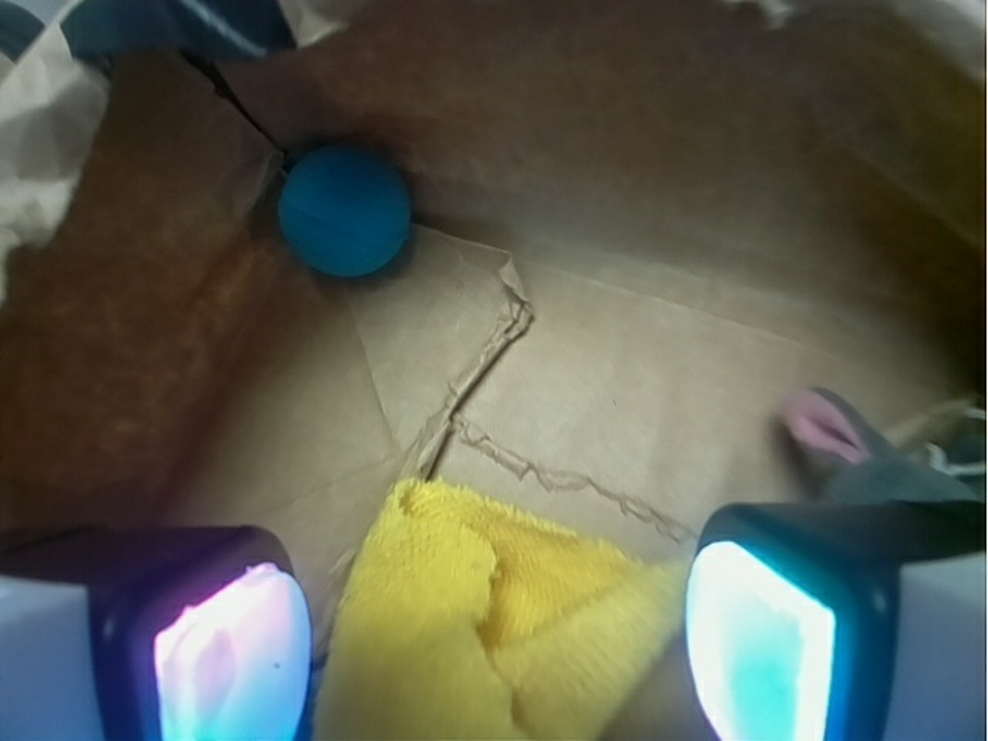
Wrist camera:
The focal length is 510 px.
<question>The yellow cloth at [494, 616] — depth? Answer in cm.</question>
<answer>9.8 centimeters</answer>
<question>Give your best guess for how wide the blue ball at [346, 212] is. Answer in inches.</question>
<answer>1.6 inches</answer>
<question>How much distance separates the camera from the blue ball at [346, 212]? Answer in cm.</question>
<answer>14.9 centimeters</answer>
